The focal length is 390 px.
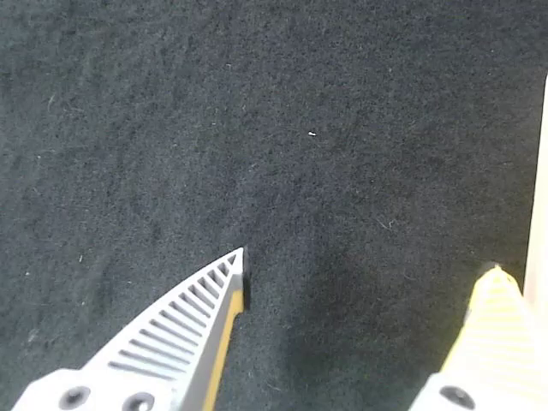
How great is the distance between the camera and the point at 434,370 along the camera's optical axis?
13.6cm

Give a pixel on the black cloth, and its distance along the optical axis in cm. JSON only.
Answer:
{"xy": [258, 128], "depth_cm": 17.0}

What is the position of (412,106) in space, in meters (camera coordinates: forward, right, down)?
(0.164, 0.062, -0.040)

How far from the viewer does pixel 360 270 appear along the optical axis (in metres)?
0.149

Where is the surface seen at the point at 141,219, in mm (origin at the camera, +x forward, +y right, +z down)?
(165, -52, 8)

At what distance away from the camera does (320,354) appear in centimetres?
14.2

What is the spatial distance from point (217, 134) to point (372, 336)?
10.3cm

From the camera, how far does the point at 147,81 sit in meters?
0.184

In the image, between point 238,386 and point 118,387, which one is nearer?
point 118,387

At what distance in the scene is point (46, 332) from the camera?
157 mm

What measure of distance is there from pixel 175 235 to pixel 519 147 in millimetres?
142

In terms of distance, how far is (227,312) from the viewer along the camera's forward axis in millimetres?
110

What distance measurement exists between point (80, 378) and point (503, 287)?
0.351 ft

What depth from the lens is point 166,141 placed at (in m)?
0.174

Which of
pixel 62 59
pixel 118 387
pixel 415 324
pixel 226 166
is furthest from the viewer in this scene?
pixel 62 59

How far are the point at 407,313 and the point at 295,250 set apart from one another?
0.046 metres

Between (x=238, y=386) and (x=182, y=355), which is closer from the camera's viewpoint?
(x=182, y=355)

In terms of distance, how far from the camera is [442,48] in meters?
0.170
